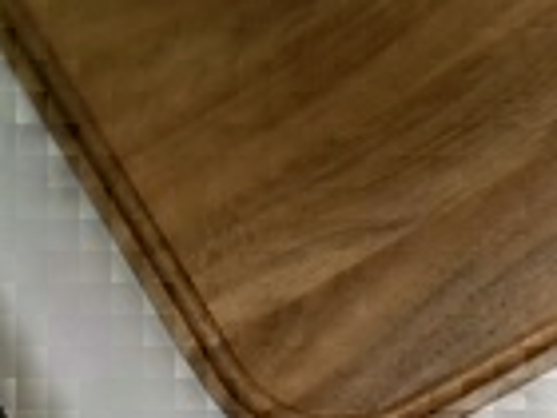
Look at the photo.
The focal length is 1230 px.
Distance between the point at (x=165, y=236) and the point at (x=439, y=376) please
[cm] 10.6 centimeters
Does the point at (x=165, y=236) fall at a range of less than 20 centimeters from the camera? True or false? false
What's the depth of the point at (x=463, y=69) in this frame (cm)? 41.6 centimeters
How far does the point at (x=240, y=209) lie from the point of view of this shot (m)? 0.424 meters
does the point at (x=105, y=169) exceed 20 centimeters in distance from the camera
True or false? true
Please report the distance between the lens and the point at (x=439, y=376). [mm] 408 millimeters
